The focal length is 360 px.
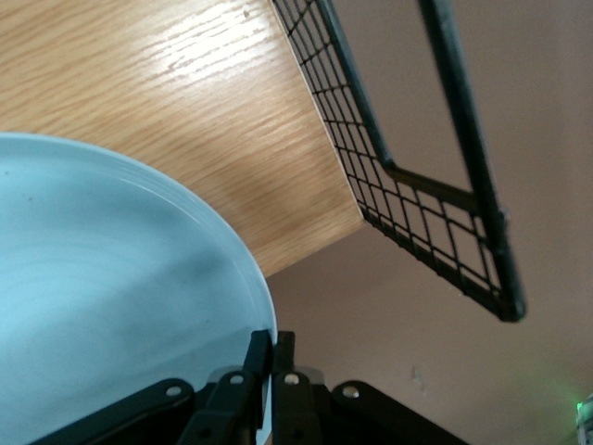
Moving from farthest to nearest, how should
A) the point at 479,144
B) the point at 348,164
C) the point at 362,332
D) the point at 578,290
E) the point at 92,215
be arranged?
the point at 578,290
the point at 362,332
the point at 348,164
the point at 92,215
the point at 479,144

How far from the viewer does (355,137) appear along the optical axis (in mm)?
316

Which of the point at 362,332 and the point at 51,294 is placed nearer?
the point at 51,294

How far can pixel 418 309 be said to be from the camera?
380 mm

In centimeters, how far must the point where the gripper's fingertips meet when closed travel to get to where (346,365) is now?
24.7

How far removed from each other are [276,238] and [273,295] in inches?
7.67

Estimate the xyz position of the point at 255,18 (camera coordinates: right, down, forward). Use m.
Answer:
(-0.016, -0.076, 0.132)

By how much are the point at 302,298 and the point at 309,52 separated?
220 mm

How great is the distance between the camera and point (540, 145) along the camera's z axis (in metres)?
0.35

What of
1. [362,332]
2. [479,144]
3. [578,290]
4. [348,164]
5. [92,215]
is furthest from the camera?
[578,290]

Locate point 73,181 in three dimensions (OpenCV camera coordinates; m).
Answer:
(-0.083, -0.016, 0.131)

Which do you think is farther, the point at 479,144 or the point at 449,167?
the point at 449,167

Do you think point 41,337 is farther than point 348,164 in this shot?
No

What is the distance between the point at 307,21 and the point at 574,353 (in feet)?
1.63

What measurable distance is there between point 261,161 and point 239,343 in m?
0.08

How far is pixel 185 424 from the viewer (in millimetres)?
106

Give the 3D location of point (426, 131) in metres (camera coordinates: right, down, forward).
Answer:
(0.116, -0.084, 0.324)

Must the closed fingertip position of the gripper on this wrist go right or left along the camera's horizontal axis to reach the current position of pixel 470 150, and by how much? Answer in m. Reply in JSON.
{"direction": "right", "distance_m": 0.042}

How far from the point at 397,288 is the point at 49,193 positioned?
316 millimetres

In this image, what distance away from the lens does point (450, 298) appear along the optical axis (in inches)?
15.12

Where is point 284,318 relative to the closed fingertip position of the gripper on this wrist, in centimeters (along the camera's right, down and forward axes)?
(-0.3, 3.3, 18.9)

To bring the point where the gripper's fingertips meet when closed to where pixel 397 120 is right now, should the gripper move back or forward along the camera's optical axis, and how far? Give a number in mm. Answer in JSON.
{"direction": "forward", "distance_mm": 152}

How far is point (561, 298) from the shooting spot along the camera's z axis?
41.5 centimetres

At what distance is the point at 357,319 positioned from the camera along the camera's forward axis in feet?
1.21

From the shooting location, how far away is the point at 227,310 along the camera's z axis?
6.10 inches

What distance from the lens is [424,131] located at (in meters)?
0.32
